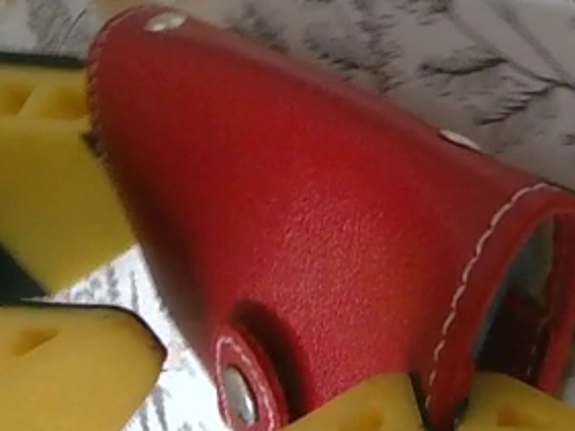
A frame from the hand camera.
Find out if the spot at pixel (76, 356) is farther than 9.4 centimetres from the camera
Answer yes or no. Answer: Yes.
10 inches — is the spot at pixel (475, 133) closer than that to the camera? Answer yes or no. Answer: Yes.
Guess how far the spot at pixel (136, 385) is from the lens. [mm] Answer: 135
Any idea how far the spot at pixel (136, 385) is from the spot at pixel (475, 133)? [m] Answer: 0.07
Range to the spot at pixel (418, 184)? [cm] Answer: 9
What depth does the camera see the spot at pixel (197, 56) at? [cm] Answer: 13
